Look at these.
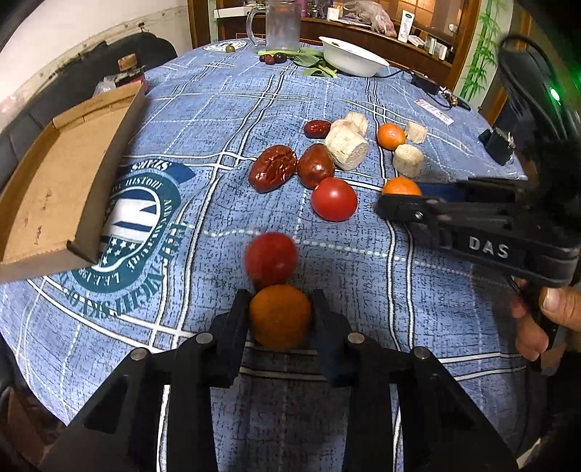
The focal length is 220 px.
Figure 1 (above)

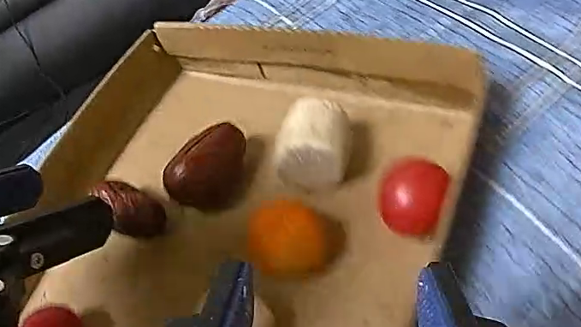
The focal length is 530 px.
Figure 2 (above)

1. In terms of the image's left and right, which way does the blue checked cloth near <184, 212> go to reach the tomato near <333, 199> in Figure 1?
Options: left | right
right
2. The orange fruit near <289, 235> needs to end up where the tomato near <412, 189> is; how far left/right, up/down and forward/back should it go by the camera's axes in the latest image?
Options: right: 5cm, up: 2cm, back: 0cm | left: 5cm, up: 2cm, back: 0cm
right: 5cm, up: 2cm, back: 0cm
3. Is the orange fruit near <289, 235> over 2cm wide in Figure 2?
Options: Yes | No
Yes
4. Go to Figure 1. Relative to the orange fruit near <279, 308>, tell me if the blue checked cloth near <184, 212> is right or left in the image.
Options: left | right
left
